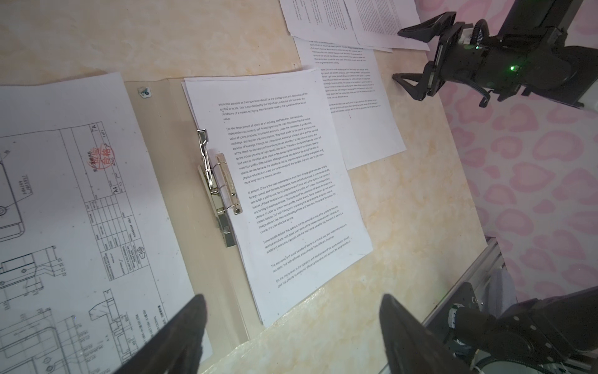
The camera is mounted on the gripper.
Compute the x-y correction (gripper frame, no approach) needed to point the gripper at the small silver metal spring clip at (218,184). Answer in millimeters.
left 86 millimeters; down 24 millimeters
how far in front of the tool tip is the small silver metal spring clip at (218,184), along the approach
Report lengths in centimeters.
16.7 centimeters
